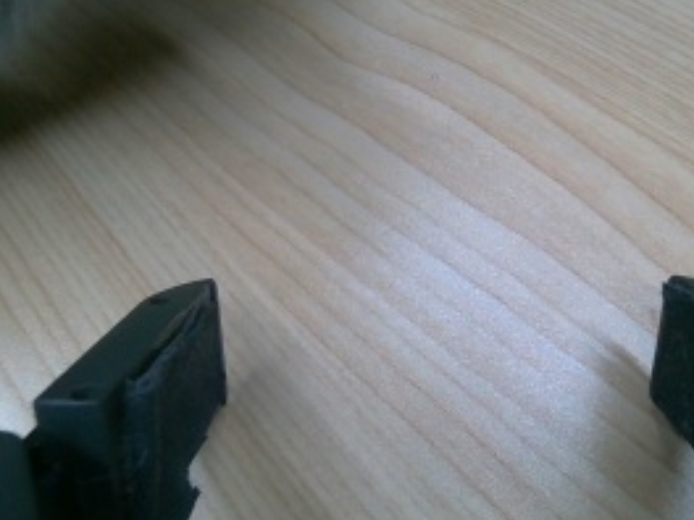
**At what distance from the camera does the point at 9,235 appear, in centimeters?**
12.4 cm

**Find which of the point at 119,22 and the point at 574,476 lies farther from the camera.**
the point at 119,22

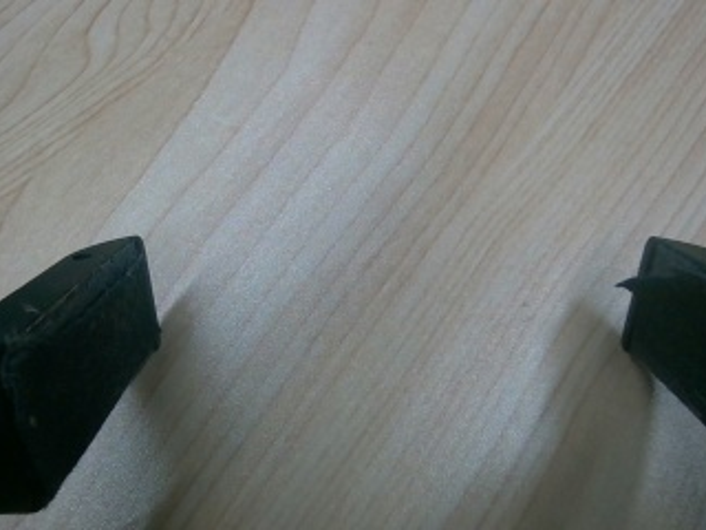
**At what distance from the camera does the point at 18,122 appear, in centimeters?**
11.6 cm

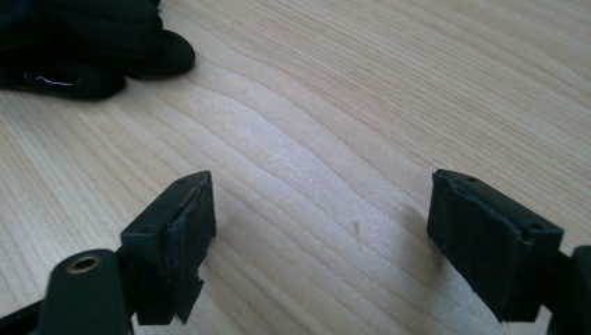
**At what distance from the camera does the point at 292,91 appear, in centimeters?**
13.6 cm

